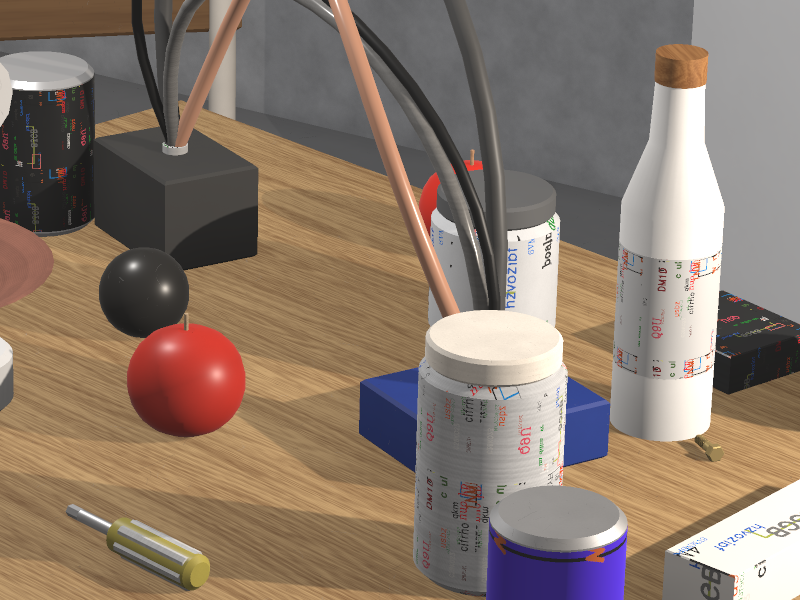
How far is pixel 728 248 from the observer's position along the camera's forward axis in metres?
3.424

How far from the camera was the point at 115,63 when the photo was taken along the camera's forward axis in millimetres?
5290

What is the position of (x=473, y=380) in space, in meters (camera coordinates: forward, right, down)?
(1.703, 0.038, 0.042)

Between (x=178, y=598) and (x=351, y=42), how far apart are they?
1.153ft

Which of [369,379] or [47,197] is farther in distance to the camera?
[47,197]

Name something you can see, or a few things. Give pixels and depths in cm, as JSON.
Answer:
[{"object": "jar", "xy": [482, 434], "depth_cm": 171.0}, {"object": "screwdriver", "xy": [149, 549], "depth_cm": 175.7}]

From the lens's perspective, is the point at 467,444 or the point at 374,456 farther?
the point at 374,456

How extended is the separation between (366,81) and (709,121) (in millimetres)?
1555

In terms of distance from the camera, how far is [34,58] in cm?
222.7

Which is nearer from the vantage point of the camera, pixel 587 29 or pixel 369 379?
pixel 369 379

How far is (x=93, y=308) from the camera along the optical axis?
2.109m

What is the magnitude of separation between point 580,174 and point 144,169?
9.017ft

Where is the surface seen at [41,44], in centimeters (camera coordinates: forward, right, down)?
(536.1, -58.4, -41.6)

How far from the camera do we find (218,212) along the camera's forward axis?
2170 millimetres

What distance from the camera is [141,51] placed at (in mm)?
2151

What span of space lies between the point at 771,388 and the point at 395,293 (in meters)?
0.270

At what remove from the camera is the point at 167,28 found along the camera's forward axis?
2173 millimetres

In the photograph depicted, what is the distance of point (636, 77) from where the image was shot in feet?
15.652
